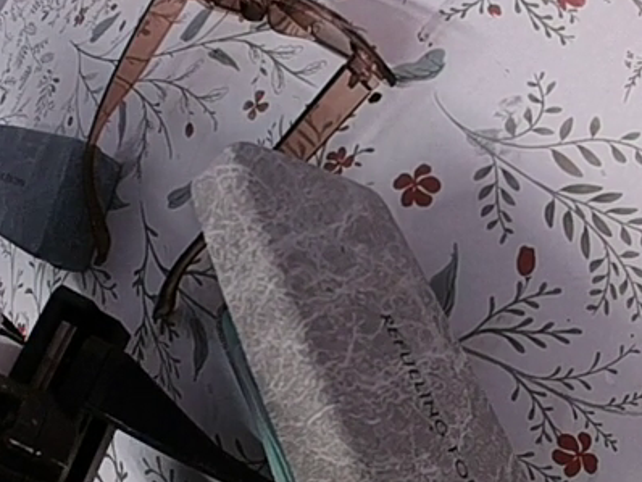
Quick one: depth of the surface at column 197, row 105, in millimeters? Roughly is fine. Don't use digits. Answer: two hundred sixty-seven millimetres
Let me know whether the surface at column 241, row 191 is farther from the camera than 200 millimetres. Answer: no
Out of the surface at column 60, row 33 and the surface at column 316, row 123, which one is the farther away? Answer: the surface at column 60, row 33
